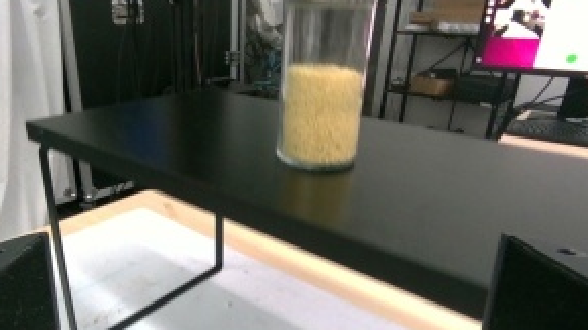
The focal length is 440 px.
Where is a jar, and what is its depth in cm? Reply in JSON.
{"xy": [330, 3], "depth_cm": 21.1}
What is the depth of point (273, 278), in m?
0.537
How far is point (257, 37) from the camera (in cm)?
256.8
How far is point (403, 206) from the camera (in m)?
0.207
